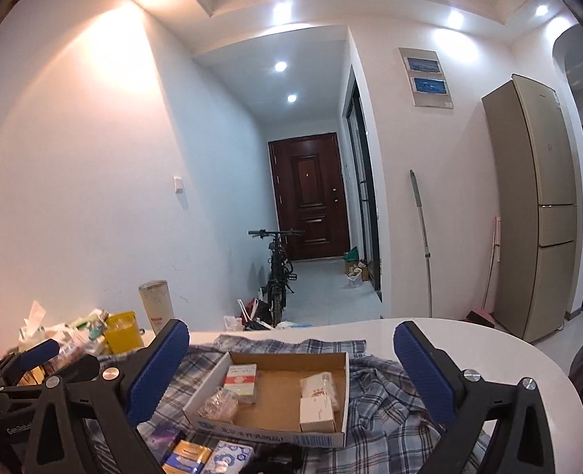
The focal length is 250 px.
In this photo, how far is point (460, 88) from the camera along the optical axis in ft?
4.08

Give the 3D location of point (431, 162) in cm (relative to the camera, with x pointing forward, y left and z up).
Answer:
(138.5, -92.3, 50.4)

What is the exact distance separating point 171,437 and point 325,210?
412.8 cm

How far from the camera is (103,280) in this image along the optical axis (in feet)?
2.48

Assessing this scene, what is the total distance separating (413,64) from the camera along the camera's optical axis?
1.27m

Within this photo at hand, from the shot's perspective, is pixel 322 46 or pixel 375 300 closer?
pixel 322 46

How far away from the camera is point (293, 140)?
4112 millimetres

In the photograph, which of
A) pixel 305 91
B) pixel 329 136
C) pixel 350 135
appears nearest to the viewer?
pixel 305 91

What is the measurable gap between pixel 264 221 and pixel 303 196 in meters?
1.12

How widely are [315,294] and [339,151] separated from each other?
2.52 meters

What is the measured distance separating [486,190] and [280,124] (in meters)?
3.58

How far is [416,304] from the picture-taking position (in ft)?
4.95

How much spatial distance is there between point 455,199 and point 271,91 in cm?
243.8

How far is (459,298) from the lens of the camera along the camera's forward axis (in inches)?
57.04

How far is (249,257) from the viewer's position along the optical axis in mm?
2668

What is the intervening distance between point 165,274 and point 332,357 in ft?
3.59

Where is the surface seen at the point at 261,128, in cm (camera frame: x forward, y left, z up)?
(382.4, 49.9, 182.4)

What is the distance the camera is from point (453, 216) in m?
1.40

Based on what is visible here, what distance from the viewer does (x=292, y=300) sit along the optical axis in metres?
2.72

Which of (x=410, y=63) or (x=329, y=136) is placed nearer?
(x=410, y=63)

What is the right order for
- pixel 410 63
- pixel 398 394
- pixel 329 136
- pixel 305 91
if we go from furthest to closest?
pixel 329 136 → pixel 305 91 → pixel 410 63 → pixel 398 394

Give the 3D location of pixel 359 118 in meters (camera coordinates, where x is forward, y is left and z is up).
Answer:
(2.391, -0.736, 1.304)
